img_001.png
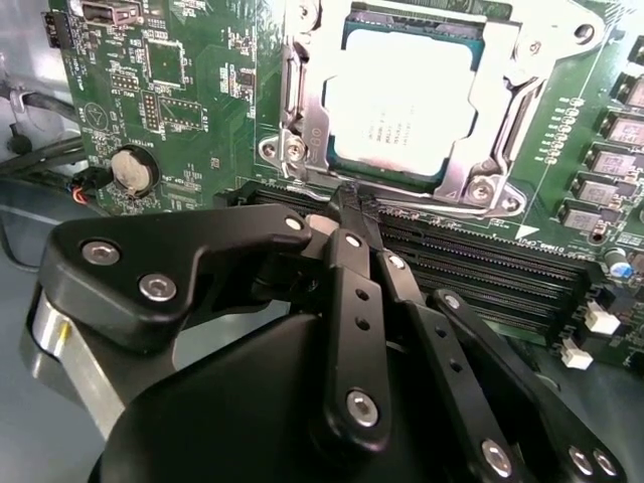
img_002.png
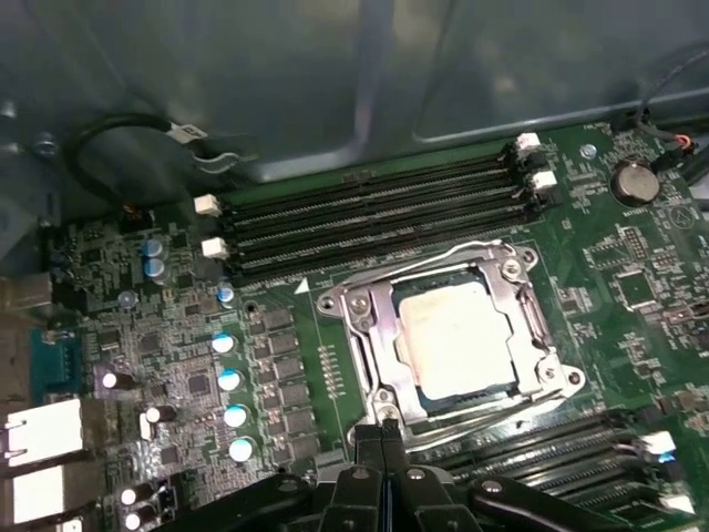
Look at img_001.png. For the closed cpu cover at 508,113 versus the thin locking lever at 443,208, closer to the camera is the closed cpu cover.
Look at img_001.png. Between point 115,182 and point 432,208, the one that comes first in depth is point 432,208.
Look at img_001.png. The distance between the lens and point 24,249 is 19.4 cm.
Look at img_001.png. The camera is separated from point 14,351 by 15.0 cm.
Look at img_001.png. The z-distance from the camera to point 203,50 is 14.8 cm.
